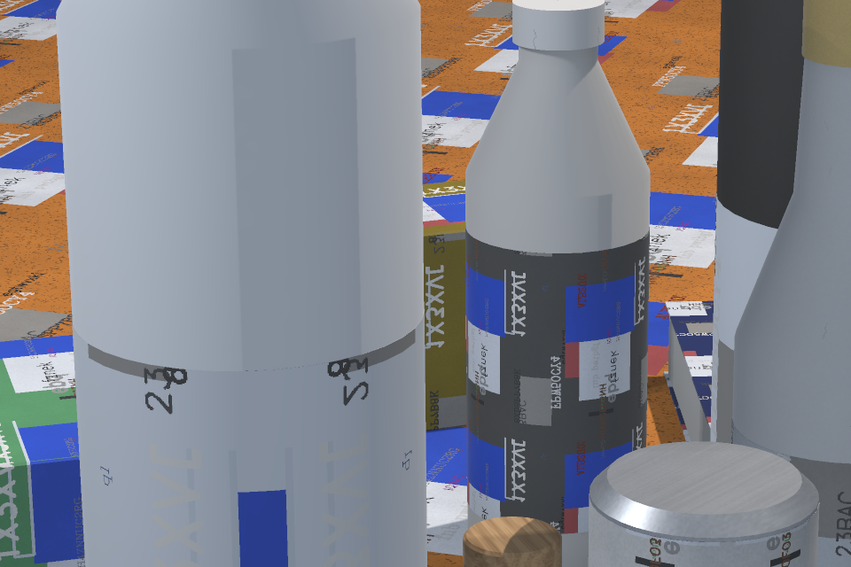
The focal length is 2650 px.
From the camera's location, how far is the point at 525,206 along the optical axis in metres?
0.85

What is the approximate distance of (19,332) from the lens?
1.13m

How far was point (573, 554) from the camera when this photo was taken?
88.4cm

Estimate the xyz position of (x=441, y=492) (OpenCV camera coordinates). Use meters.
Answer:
(0.006, 0.075, 0.957)

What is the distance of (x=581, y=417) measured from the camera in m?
0.87

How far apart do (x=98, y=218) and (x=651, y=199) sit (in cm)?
71.7

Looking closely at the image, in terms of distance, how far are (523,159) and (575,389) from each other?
0.08 m

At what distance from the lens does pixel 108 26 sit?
1.999 ft

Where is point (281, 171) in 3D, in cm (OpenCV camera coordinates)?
(-3.3, -2.6, 60.9)

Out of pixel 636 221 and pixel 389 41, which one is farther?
pixel 636 221

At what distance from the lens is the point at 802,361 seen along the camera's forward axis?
668 mm

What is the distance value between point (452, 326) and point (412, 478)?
34.6cm

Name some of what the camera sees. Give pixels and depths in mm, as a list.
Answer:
- bottle (555,281): 855 mm

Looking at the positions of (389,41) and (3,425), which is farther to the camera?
(3,425)

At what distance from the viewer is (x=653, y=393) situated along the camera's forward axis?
1052 mm

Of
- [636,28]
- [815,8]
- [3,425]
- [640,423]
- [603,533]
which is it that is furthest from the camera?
[636,28]

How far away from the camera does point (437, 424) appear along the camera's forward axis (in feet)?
3.33

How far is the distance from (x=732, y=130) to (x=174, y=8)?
7.80 inches
